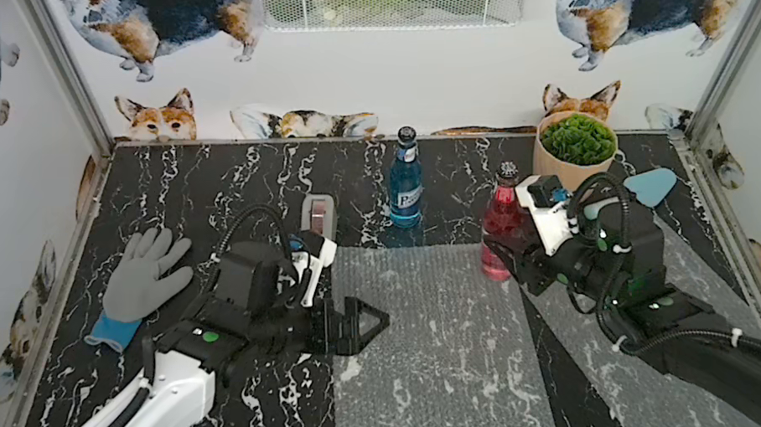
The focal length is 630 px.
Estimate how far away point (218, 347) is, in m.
0.61
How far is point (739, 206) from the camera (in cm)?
117.1
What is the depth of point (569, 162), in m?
1.06
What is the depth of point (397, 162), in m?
0.99
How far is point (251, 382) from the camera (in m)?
0.92
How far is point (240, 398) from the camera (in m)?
0.91
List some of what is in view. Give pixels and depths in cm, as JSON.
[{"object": "blue wine bottle", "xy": [406, 173], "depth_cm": 100.8}, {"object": "grey work glove", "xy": [147, 274], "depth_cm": 103.1}]
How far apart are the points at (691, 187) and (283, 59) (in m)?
0.80
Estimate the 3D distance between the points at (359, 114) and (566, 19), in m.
0.43
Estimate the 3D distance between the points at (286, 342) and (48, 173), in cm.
40.3
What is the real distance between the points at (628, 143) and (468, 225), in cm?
38.8
